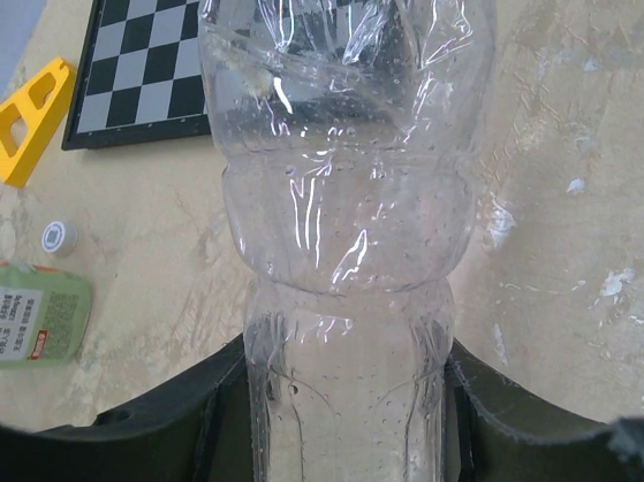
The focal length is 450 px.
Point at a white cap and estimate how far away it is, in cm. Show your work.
Position in the image: (60, 235)
Edge pixels: (42, 238), (77, 238)
Span in the image = 77 − 42 = 35 px
Physical span ≈ 3.2 cm
Distance from the camera = focal length × physical span / span in the image = 450 × 3.2 / 35 = 41.1 cm
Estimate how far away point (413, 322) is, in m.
0.09
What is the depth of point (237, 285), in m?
0.33
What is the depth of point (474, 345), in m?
0.26
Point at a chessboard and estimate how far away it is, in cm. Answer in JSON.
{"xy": [139, 92], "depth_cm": 37.9}
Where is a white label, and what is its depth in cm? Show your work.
Position in the image: (19, 304)
Edge pixels: (21, 289), (21, 359)
Span in the image = 359 − 289 = 70 px
Physical span ≈ 5.3 cm
Distance from the camera = focal length × physical span / span in the image = 450 × 5.3 / 70 = 34.1 cm
